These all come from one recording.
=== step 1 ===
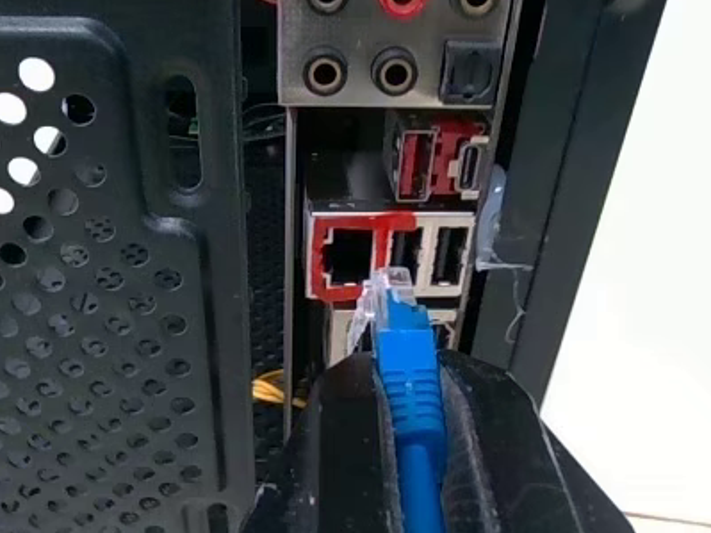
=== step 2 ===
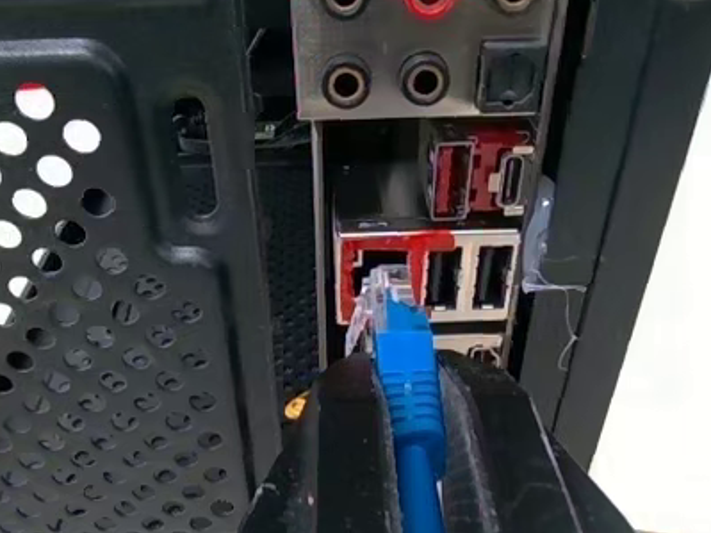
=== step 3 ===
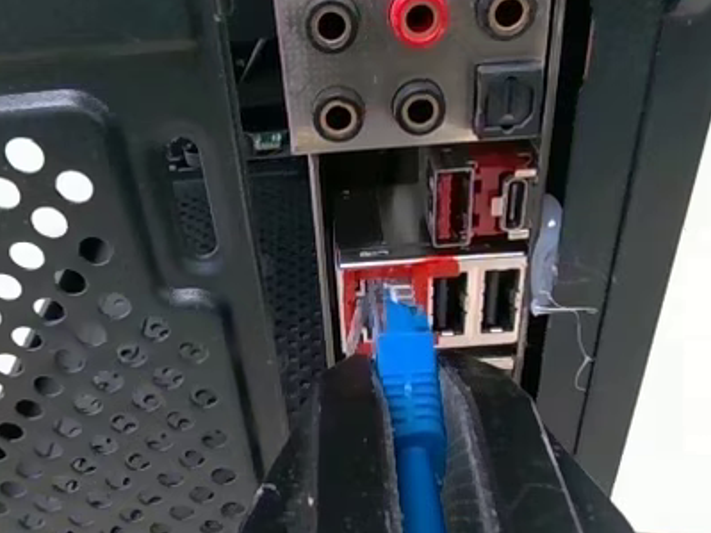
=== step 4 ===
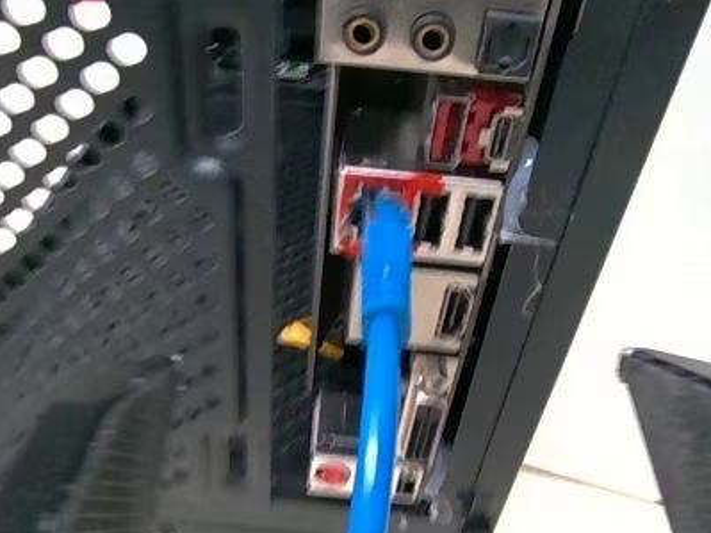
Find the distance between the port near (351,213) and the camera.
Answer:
14.6 cm or so.
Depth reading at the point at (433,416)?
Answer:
Maybe 18.3 cm.
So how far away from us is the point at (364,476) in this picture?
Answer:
About 9.3 cm from the camera.
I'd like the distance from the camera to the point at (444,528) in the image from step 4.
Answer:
Close to 20.7 cm.
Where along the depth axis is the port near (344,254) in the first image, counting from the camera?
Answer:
Roughly 14.5 cm from the viewpoint.
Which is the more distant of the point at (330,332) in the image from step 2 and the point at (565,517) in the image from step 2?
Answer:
Probably the point at (330,332) in the image from step 2.
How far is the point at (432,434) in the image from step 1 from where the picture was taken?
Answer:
It's 7.9 cm away.
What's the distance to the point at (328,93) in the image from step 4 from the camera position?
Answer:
The depth is 13.2 cm.
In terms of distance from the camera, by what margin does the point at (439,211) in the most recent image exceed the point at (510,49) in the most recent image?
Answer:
The point at (439,211) in the most recent image is farther by 2.0 cm.
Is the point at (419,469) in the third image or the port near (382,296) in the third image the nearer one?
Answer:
The closer one is the point at (419,469) in the third image.
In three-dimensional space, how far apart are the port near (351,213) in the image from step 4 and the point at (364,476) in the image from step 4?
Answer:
About 6.6 cm.
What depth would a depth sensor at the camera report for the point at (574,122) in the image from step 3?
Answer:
11.1 cm or so.
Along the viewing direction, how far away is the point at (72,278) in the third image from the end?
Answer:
Depth: 12.2 cm.
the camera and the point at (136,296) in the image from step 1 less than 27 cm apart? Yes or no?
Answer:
yes
